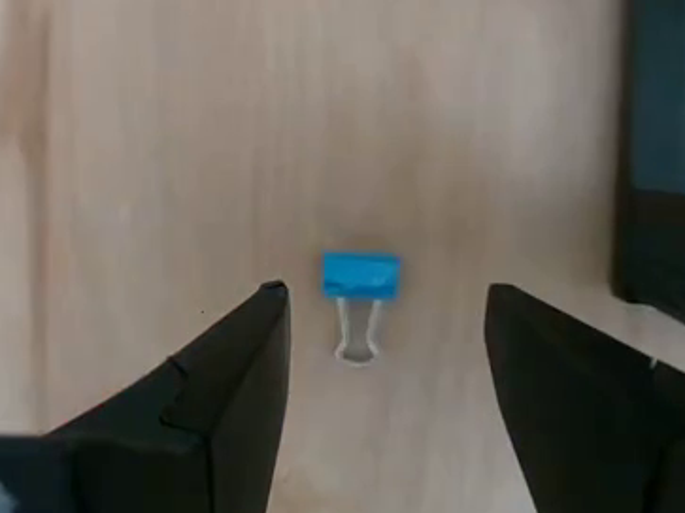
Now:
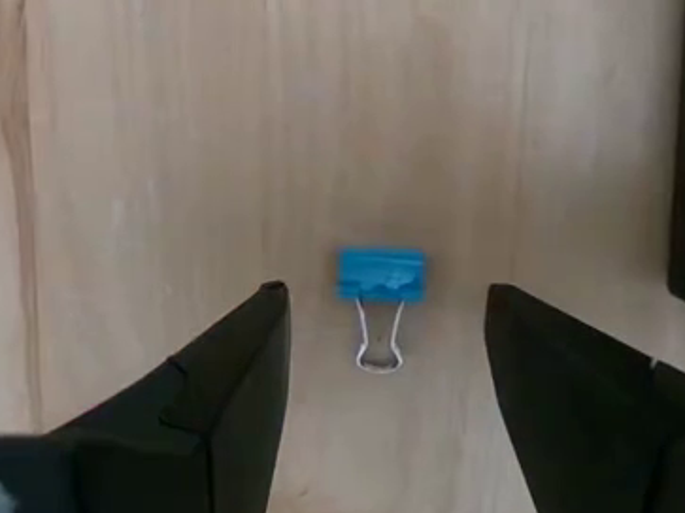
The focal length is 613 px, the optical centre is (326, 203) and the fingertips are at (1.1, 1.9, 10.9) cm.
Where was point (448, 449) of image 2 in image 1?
[417, 437]
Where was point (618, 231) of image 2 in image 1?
[566, 239]
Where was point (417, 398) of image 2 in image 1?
[390, 390]
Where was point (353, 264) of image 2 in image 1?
[336, 266]
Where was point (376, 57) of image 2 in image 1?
[357, 83]
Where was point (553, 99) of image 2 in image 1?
[510, 121]
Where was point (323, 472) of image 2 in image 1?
[304, 459]
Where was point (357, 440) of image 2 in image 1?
[335, 429]
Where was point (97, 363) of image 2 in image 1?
[99, 358]
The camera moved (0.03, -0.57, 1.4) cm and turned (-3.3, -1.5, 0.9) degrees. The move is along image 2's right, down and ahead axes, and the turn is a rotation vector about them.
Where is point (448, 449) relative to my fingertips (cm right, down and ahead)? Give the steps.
Match in image 1: (417, 437)
Lens distortion: small
Corrected for the turn = (417, 437) rotated by (3.3, 1.5, -0.9) degrees = (435, 397)
Disparity in y = 397 - 449 = -52 px
Pixels from centre = 397 - 203 = 194 px
Depth = (focal length * move down - pixels from centre * move ahead) / disparity = (613 * (-0.57) - 194 * 1.4) / (-52) = (-349.41 - 271.6) / (-52) = -621.01 / (-52) = 11.9 cm
Right of the camera = (x - centre x) * depth / focal length = (448 - 326) * 11.9 / 613 = 2.4 cm
Down from the camera = (y - centre y) * depth / focal length = (449 - 203) * 11.9 / 613 = 4.8 cm
From the fingertips = (right, down, depth) - fingertips = (2.4, 4.8, 11.9) - (1.1, 1.9, 10.9) = (1.3, 2.9, 1.0) cm
Is that point where the fingertips would close? no
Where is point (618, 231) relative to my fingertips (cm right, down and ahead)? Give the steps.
Match in image 1: (566, 239)
Lens distortion: small
Corrected for the turn = (566, 239) rotated by (3.3, 1.5, -0.9) degrees = (585, 200)
Disparity in x = 585 - 618 = -33 px
Pixels from centre = 585 - 326 = 259 px
Depth = (focal length * move right - pixels from centre * move ahead) / disparity = (613 * 0.03 - 259 * 1.4) / (-33) = (18.39 - 362.6) / (-33) = -344.21 / (-33) = 10.4 cm
Right of the camera = (x - centre x) * depth / focal length = (618 - 326) * 10.4 / 613 = 5.0 cm
Down from the camera = (y - centre y) * depth / focal length = (231 - 203) * 10.4 / 613 = 0.5 cm
From the fingertips = (right, down, depth) - fingertips = (5.0, 0.5, 10.4) - (1.1, 1.9, 10.9) = (3.9, -1.4, -0.5) cm
Is that point where the fingertips would close? maybe
